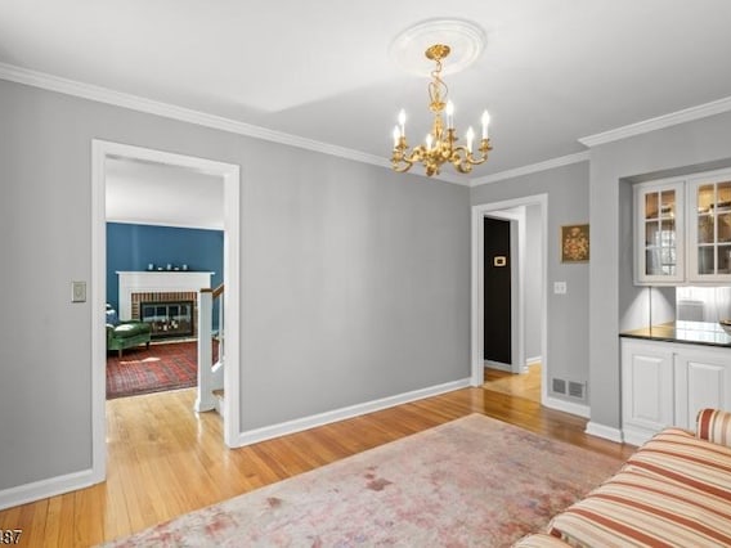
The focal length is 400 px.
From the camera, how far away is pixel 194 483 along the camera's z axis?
260 centimetres

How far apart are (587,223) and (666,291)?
91 centimetres

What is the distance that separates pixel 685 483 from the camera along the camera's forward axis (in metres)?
1.53

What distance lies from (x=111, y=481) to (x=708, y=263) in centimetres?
448

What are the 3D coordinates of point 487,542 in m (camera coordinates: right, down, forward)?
(0.60, 1.33, 2.00)

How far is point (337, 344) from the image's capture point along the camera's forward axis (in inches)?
148

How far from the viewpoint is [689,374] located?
2.96 metres

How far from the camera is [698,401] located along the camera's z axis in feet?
9.60

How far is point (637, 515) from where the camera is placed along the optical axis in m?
1.31

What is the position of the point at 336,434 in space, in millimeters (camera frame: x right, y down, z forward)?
(-246, 1360, 3423)

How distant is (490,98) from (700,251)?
2024 millimetres

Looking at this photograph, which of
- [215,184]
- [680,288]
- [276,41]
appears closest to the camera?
[276,41]

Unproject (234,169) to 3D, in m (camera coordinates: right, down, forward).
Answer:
(-1.02, -0.82, 3.14)

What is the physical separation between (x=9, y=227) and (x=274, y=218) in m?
1.67

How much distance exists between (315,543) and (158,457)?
1.61m

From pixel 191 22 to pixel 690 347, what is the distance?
12.4 feet

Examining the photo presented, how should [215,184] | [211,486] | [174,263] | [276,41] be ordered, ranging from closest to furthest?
[276,41] → [211,486] → [215,184] → [174,263]

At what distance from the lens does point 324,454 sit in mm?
3025

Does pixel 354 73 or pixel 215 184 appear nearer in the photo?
pixel 354 73

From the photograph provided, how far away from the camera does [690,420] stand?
295 centimetres

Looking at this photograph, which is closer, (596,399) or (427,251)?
(596,399)

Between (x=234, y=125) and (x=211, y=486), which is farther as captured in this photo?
(x=234, y=125)

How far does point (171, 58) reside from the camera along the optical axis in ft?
7.28
